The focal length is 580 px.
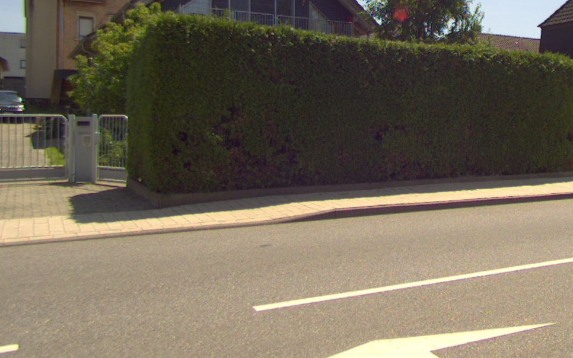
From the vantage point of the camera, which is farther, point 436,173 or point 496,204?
point 436,173

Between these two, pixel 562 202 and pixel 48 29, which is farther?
pixel 48 29

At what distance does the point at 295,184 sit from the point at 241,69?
2096 millimetres

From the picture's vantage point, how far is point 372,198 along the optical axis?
9.27 metres

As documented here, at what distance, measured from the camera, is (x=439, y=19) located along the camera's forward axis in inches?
896

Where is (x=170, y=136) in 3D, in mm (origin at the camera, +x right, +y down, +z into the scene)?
(-1711, -623, 9146)

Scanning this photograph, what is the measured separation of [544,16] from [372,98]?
24.6 metres

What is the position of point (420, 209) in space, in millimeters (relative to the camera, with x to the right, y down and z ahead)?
(2041, 455, 8785)

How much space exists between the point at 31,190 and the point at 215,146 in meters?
3.47

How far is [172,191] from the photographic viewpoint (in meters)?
9.31

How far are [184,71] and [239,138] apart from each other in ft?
4.27

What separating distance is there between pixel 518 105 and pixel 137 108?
301 inches

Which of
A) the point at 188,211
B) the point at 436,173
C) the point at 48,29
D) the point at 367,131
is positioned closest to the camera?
the point at 188,211

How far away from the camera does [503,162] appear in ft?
38.9

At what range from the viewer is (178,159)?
9268 millimetres

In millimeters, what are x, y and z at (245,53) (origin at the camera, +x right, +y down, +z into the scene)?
(-649, -1939, 9476)

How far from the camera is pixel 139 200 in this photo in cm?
971

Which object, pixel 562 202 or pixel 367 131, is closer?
pixel 562 202

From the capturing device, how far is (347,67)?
10.2 metres

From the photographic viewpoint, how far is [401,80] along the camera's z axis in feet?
34.8

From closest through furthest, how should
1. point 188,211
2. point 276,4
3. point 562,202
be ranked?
point 188,211, point 562,202, point 276,4

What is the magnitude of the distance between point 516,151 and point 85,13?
37.8 meters

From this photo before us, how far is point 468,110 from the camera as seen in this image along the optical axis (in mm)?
11319
